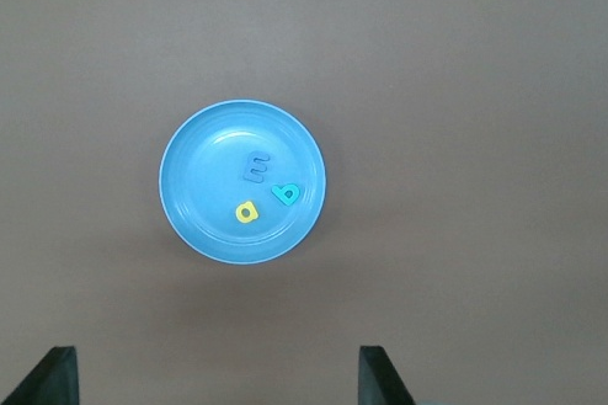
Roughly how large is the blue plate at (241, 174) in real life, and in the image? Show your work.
True size ≈ 19.7 cm
Edges: (184, 240), (301, 123)
Size in the image = √((301 − 184)² + (240 − 123)²) = 165 px
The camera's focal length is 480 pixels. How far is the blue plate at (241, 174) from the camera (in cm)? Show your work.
Distance from the camera = focal length × true size ÷ size in the image = 480 × 19.7 ÷ 165 = 57.3 cm
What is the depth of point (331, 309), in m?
0.610
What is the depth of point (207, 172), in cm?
58.4
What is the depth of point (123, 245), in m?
0.599
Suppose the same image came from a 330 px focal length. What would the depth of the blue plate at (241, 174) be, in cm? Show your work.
Distance from the camera = focal length × true size ÷ size in the image = 330 × 19.7 ÷ 165 = 39.4 cm
